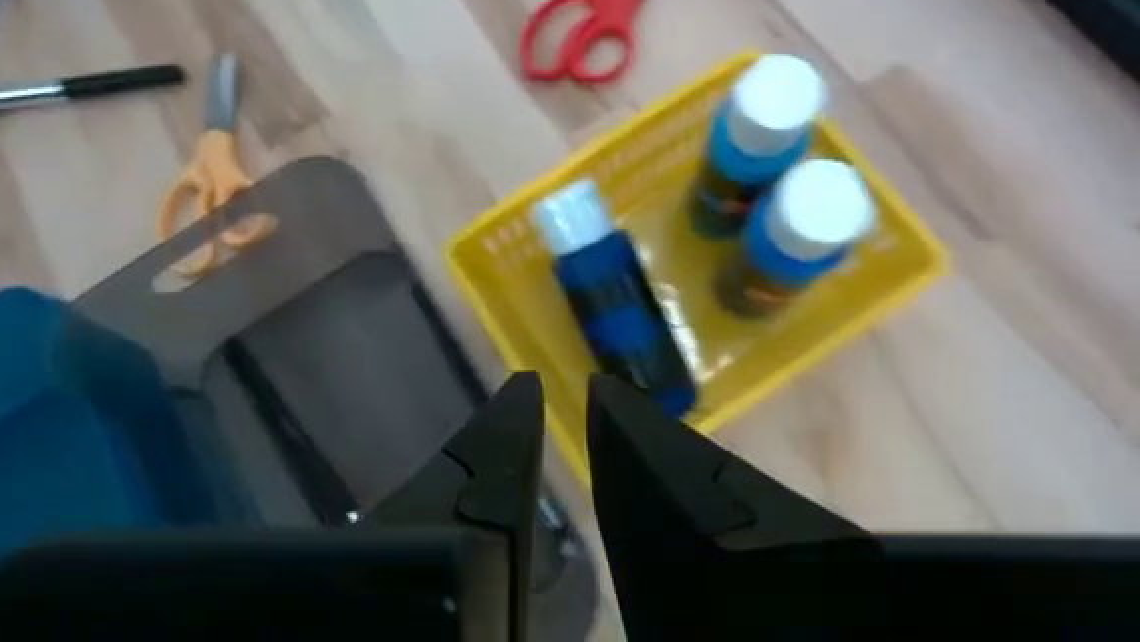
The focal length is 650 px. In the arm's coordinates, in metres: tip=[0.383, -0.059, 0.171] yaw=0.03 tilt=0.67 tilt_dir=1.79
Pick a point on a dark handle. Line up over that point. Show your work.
Dark handle: at (149, 76)
Where the gripper would land: (589, 450)
Gap right in the picture ≈ -0.235 m
Gap up in the picture ≈ 0.202 m
Picture right, in the arm's axes = (cos(yaw), sin(yaw)) = (cos(0.03), sin(0.03)) = (1.000, 0.030)
Picture up, in the arm's axes = (-sin(yaw), cos(yaw)) = (-0.030, 1.000)
Move = gap right · picture right + gap up · picture up = -0.235 · (1.000, 0.030) + 0.202 · (-0.030, 1.000) = (-0.241, 0.195) m
New position = tip + move = (0.383, -0.059) + (-0.241, 0.195) = (0.142, 0.136) m
Distance to move = √((-0.241)² + 0.195²) = 0.310 m
Lined up before moving (within 0.02 m)? 0.310 ≥ 0.02, so no
